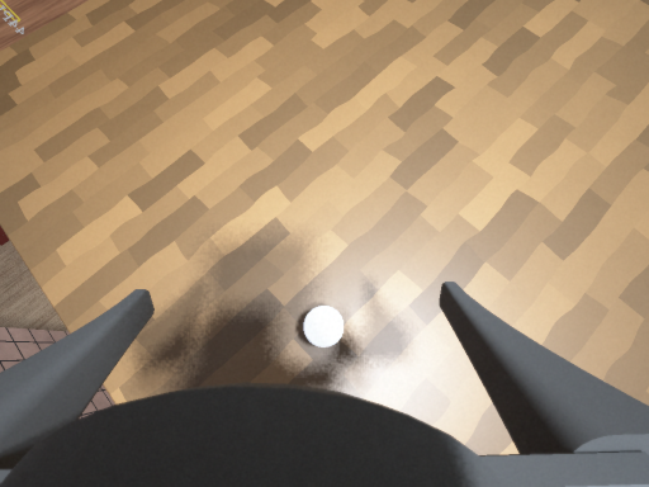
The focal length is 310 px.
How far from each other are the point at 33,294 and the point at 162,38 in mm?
1302

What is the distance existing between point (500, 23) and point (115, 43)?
462 millimetres

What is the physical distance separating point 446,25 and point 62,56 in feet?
1.517

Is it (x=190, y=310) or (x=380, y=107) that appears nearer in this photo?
(x=190, y=310)

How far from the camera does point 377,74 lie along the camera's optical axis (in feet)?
1.142

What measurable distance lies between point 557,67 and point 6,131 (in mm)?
609

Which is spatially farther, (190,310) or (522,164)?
(522,164)

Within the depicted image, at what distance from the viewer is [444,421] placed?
23.5 centimetres

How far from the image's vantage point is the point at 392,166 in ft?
1.013

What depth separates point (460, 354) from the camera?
0.250 m

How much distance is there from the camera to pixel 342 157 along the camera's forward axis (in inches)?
12.36

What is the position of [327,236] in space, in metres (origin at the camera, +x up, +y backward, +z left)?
(0.006, -0.287, -0.003)

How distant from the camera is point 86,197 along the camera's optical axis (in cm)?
30.9

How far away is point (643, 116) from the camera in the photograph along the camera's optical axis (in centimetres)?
31.8

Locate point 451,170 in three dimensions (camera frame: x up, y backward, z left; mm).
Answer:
(72, -305, -125)

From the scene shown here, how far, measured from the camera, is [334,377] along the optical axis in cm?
24.8

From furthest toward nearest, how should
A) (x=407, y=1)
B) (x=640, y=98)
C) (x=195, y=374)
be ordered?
(x=407, y=1)
(x=640, y=98)
(x=195, y=374)

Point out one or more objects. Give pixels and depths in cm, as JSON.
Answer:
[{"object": "cylinder", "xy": [323, 326], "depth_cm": 22.2}]
